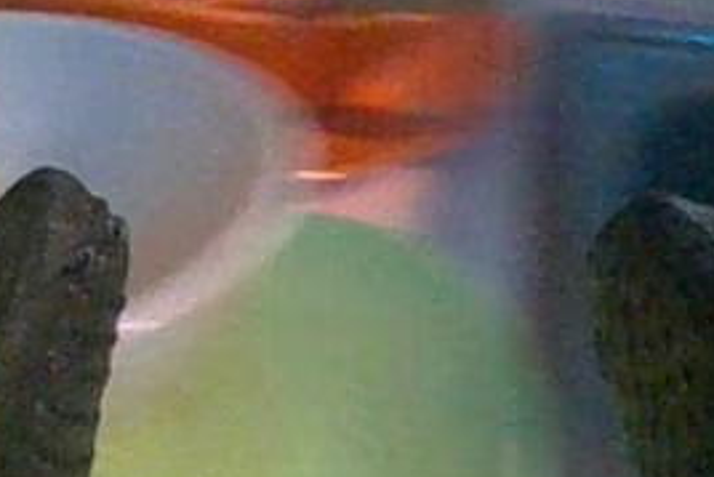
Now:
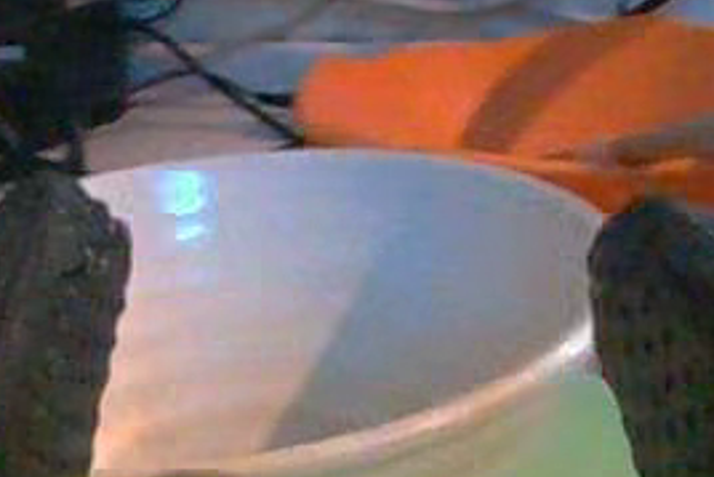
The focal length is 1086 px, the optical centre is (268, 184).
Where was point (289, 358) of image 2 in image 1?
out of view
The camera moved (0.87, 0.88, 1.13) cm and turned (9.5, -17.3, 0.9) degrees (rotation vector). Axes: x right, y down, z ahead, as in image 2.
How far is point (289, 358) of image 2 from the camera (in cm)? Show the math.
In image 1: out of view, so can't triangulate
Depth by eye: about 26.4 cm
